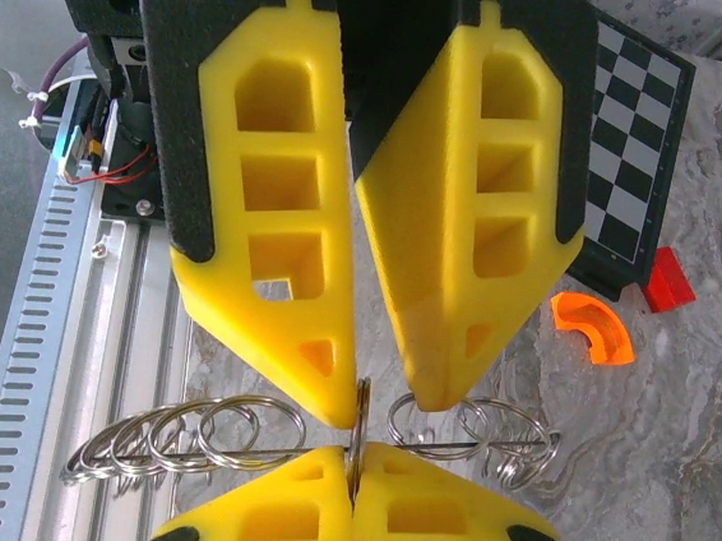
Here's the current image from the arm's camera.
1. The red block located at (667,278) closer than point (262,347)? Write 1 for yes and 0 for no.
0
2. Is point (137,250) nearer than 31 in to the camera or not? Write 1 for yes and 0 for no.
1
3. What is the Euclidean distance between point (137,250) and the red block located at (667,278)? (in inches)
19.5 in.
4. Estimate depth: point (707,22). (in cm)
75.2 cm.
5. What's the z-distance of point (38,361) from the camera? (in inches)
13.7 in.
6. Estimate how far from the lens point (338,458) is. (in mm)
84 mm.
